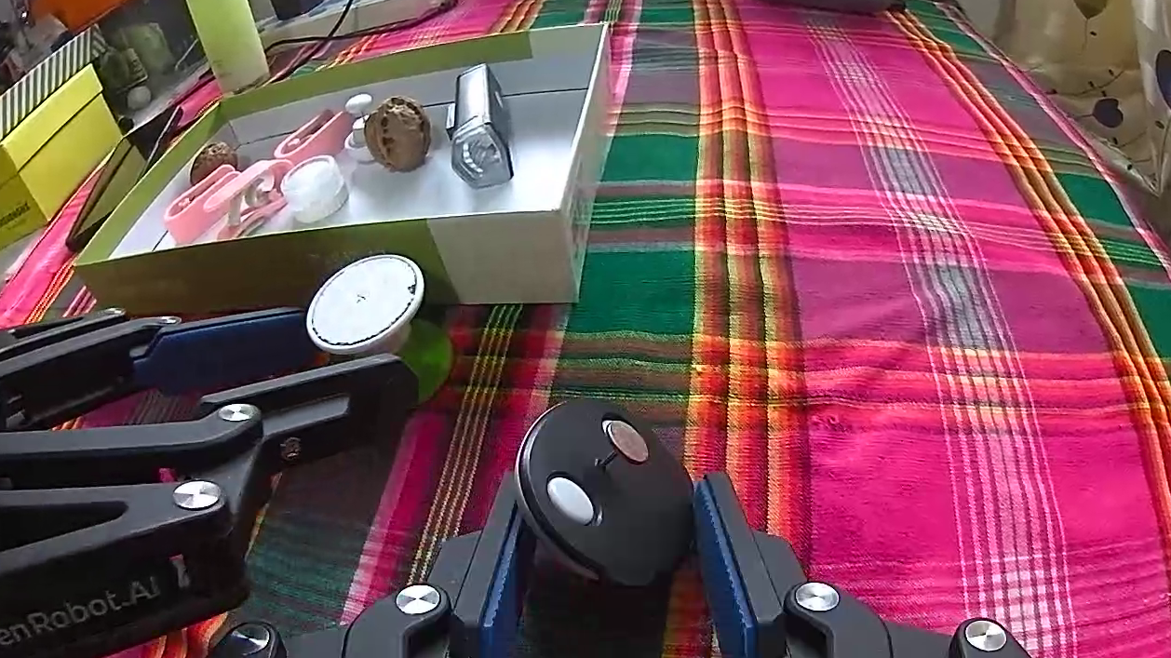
[request] check: width of the black round disc < 10 centimetres? (Y/N)
[reply] Y
[request] Report the depth value at the black round disc. A rough figure will do.
[reply] 11 centimetres
